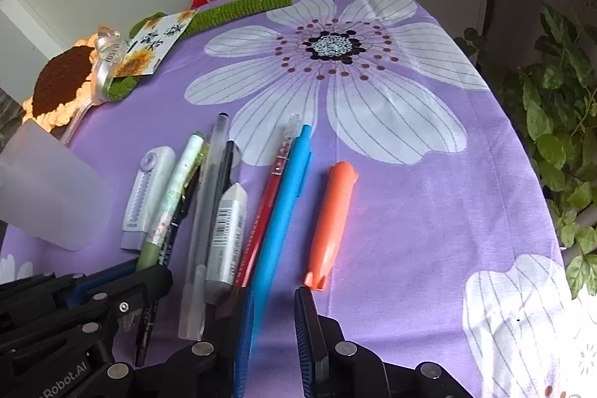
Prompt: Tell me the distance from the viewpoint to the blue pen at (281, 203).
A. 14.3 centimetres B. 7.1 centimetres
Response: A

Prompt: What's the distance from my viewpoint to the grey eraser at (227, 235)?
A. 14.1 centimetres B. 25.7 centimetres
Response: A

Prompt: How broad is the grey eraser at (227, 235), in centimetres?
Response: 1.7 centimetres

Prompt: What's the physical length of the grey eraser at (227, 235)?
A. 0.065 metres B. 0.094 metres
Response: A

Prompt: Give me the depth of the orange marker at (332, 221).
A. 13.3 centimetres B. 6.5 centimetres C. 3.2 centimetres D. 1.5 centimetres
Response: A

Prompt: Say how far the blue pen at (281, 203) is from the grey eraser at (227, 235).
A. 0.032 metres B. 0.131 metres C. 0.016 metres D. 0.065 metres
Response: A

